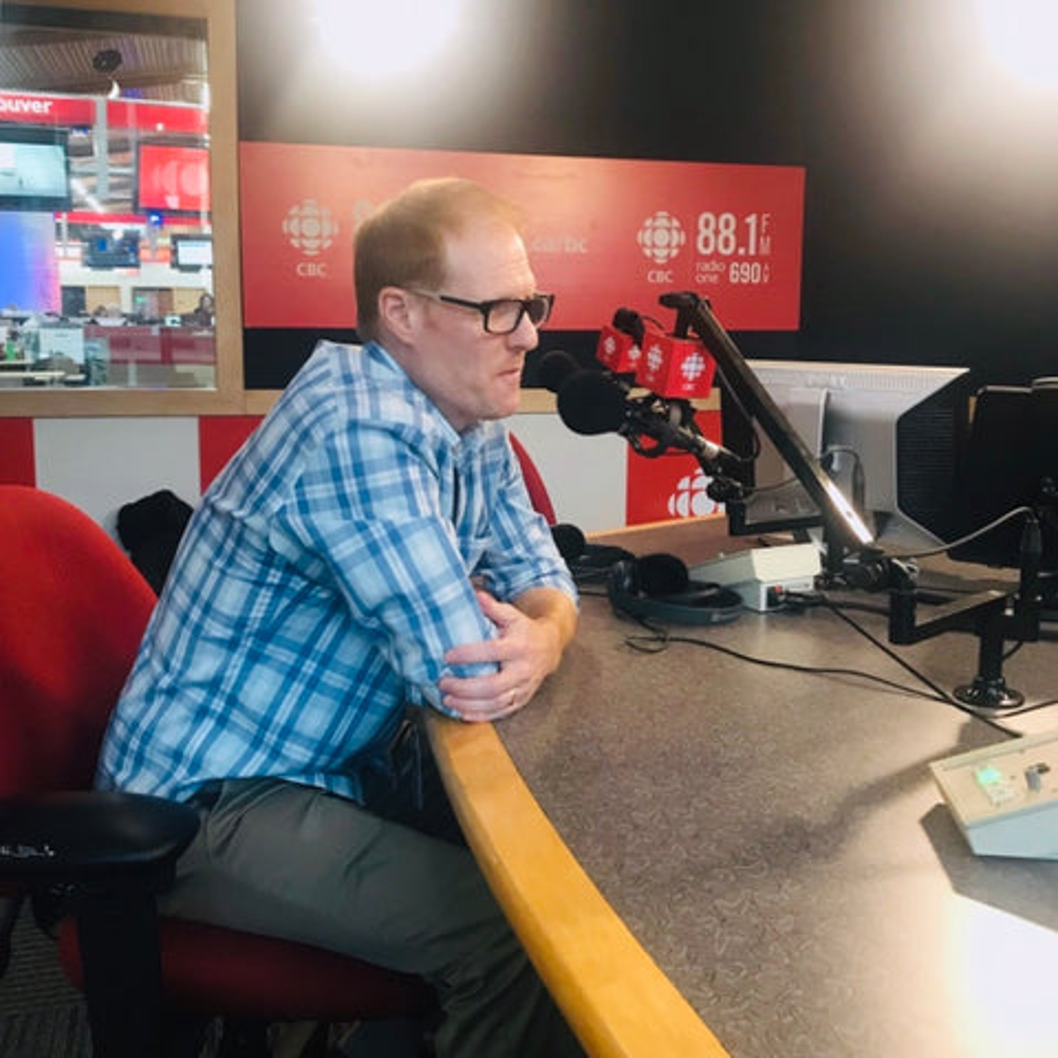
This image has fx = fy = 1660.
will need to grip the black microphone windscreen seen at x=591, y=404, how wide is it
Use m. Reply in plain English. The physical width of the black microphone windscreen seen at x=591, y=404 comes out to 0.09 m.
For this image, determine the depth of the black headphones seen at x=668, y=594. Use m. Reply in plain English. In this image, the depth of the black headphones seen at x=668, y=594 is roughly 2.45 m.
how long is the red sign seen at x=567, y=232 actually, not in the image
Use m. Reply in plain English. The estimated length of the red sign seen at x=567, y=232 is 1.33 m.
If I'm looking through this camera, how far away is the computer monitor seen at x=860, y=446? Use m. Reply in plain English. The distance between the lens and the computer monitor seen at x=860, y=446 is 2.52 m.
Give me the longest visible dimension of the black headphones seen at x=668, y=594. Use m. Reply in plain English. The true length of the black headphones seen at x=668, y=594, not its pixel size, is 0.20 m.
